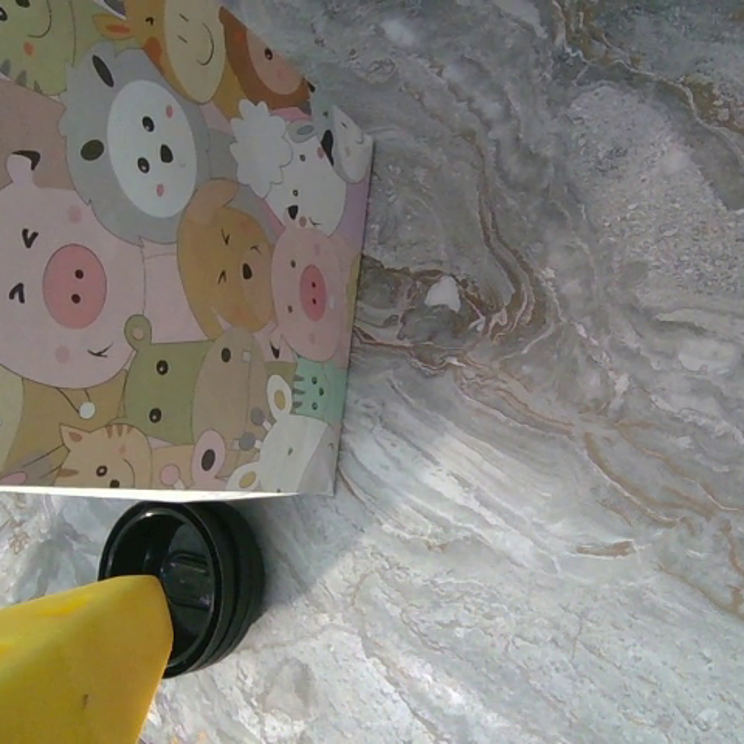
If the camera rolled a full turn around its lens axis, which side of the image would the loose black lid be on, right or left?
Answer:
left
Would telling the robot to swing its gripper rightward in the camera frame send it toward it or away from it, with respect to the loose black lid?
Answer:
away from it
